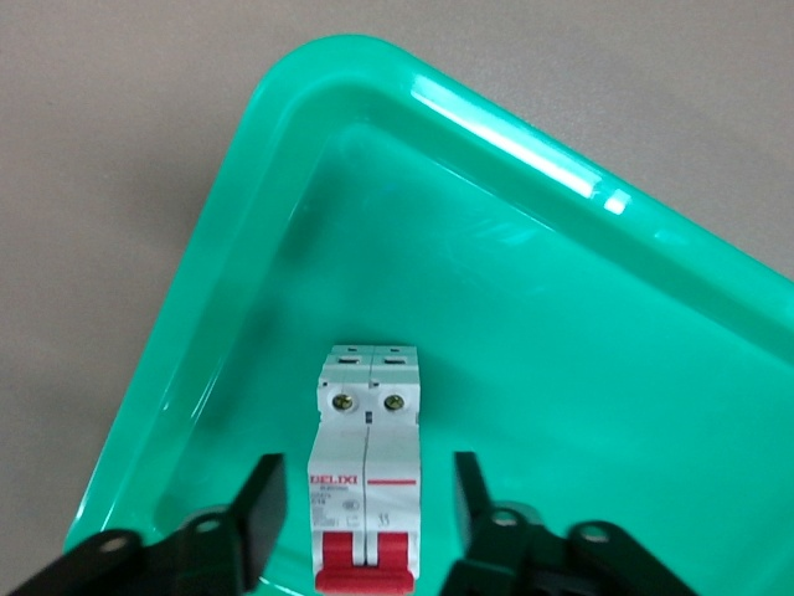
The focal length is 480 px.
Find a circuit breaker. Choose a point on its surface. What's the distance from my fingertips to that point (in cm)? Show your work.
Where the fingertips would meet: at (368, 475), depth ≈ 16.4 cm
Circuit breaker: at (365, 471), depth ≈ 13.8 cm
Ahead = object depth - fingertip depth = 13.8 - 16.4 = -2.6 cm
Right of the fingertips ≈ 0.1 cm
Down from the fingertips ≈ -1.1 cm
Total distance = sqrt(ahead^2 + right^2 + down^2) = sqrt((-2.6)^2 + 0.1^2 + (-1.1)^2) = 2.8 cm
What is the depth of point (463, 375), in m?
0.206
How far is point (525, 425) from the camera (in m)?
0.211
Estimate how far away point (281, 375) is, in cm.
20.7
